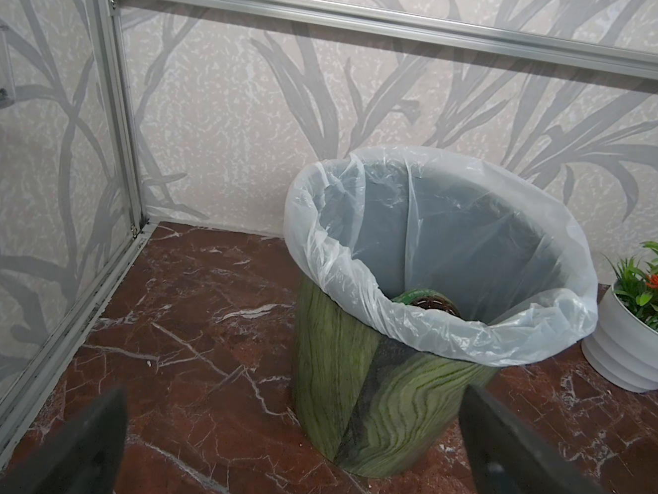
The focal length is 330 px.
**Relative to the gripper, how far over to the left or right is the wavy green bin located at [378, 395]?
A: left 75 millimeters B: right 75 millimeters**
B

**How much does the wrist need to advance for the fingertips to be even with the wavy green bin?
A: 127 millimeters B: 236 millimeters**
A

